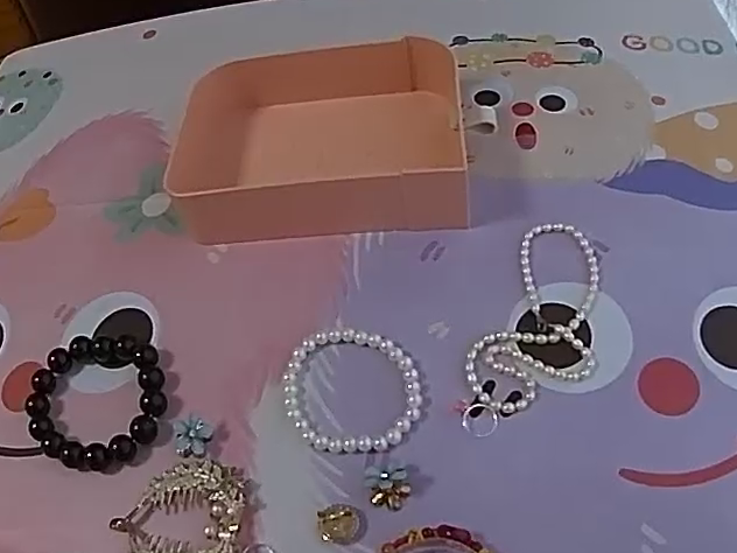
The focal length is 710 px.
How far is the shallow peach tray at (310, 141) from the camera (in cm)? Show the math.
Real span ≈ 18.6 cm
Edge pixels: (172, 150), (461, 130)
Span in the image = √((461 − 172)² + (150 − 130)²) = 290 px
Depth = focal length × real span / span in the image = 710 × 18.6 / 290 = 45.5 cm
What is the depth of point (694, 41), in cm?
48.8
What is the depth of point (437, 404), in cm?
35.9
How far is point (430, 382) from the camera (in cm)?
36.6
